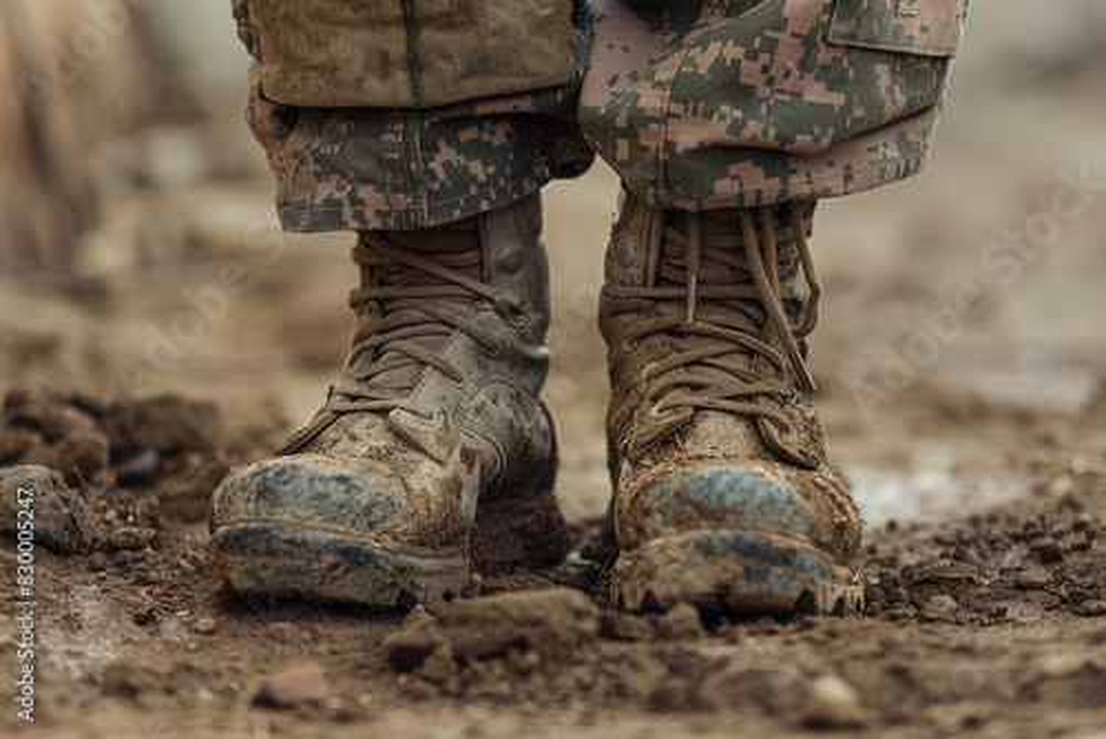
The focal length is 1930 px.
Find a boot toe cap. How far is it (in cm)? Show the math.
Position in the image: (310, 494)
Edge pixels: (213, 494), (405, 494)
Size in pixels = 405 - 213 = 192 px
Actual size ~ 9.1 cm
Distance from the camera = focal length * actual size / size in pixels = 1930 * 9.1 / 192 = 91.5 cm
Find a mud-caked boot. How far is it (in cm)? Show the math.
Position in the image: (720, 414)
Edge pixels: (693, 215), (746, 609)
Size in pixels = sqrt((746 - 693)**2 + (609 - 215)**2) = 398 px
Actual size ~ 19.5 cm
Distance from the camera = focal length * actual size / size in pixels = 1930 * 19.5 / 398 = 94.6 cm
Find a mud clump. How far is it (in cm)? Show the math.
Position in the image: (498, 629)
Edge pixels: (385, 644), (598, 616)
Size in pixels = sqrt((598 - 385)**2 + (644 - 616)**2) = 215 px
Actual size ~ 9.3 cm
Distance from the camera = focal length * actual size / size in pixels = 1930 * 9.3 / 215 = 83.5 cm
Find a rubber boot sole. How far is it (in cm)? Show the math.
Position in the image: (377, 565)
Edge pixels: (209, 574), (567, 543)
Size in pixels = sqrt((567 - 209)**2 + (574 - 543)**2) = 359 px
Actual size ~ 16.9 cm
Distance from the camera = focal length * actual size / size in pixels = 1930 * 16.9 / 359 = 90.9 cm
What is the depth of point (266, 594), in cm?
90.8
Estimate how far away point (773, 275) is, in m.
0.989
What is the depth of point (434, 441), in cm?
97.1
